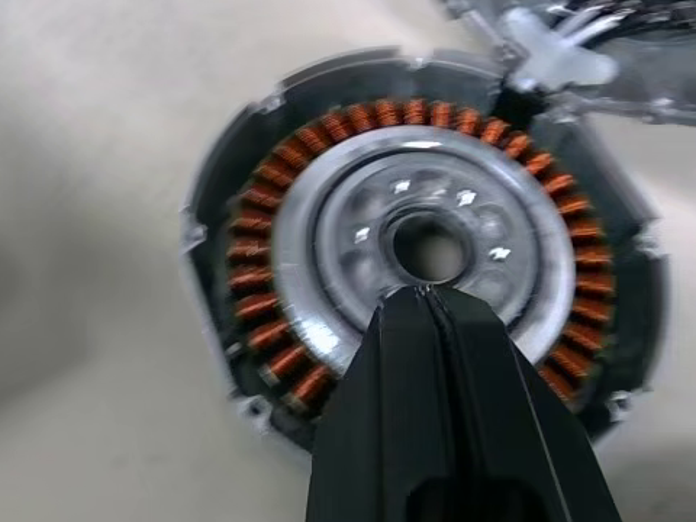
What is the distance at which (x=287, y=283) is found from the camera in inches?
4.31

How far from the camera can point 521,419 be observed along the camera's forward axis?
61mm

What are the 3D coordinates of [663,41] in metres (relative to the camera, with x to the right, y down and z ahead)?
(0.057, -0.040, 0.100)

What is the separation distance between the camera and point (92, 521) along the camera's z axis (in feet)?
0.37

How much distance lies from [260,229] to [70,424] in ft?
0.18

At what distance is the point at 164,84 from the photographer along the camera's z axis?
0.509 ft

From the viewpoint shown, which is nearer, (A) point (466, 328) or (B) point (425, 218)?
(A) point (466, 328)

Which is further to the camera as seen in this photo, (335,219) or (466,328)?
(335,219)

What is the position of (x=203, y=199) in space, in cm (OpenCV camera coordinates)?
(-2.8, -1.2, 11.1)

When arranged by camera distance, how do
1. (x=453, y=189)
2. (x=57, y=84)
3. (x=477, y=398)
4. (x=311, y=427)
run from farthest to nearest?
(x=57, y=84), (x=453, y=189), (x=311, y=427), (x=477, y=398)

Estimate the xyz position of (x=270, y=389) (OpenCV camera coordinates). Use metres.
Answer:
(-0.013, 0.022, 0.101)

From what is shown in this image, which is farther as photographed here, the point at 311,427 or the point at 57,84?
the point at 57,84

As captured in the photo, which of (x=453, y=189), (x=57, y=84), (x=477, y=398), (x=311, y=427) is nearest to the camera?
(x=477, y=398)

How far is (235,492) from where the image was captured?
11.6 cm

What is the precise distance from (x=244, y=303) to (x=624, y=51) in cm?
8.6

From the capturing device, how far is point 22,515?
111 mm

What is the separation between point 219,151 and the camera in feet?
0.37

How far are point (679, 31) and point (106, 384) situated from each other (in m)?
0.13

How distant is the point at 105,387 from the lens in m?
0.12

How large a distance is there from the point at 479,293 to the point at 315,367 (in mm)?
34

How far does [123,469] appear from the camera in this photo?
116 mm

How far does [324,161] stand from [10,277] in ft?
0.25

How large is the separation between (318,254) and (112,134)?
0.07 metres
